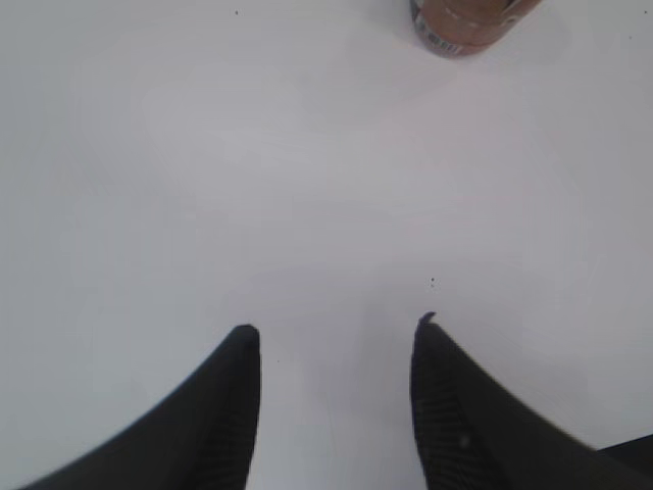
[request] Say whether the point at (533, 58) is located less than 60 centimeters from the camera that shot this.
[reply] yes
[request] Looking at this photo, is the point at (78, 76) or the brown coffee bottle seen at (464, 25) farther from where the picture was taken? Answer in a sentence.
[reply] Between the point at (78, 76) and the brown coffee bottle seen at (464, 25), the object deeper in the scene is the point at (78, 76).
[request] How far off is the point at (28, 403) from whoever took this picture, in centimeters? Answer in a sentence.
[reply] From where the picture was taken, the point at (28, 403) is about 30.1 centimeters away.
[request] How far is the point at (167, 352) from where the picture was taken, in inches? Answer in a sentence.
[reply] The z-distance from the camera to the point at (167, 352) is 11.8 inches.
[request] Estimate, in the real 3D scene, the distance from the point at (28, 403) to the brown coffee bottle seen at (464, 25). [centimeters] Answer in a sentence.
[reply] Measured in 3D, the distance from the point at (28, 403) to the brown coffee bottle seen at (464, 25) is 32.1 centimeters.
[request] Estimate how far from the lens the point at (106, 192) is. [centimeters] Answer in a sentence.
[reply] The estimated depth of the point at (106, 192) from the camera is 29.3 centimeters.
